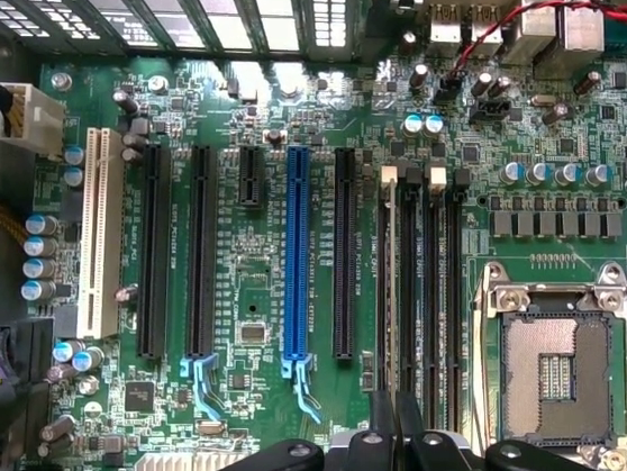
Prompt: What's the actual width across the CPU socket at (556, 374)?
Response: 50 mm

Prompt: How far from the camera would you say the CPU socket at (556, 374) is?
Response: 198 mm

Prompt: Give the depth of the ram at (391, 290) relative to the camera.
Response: 194 mm

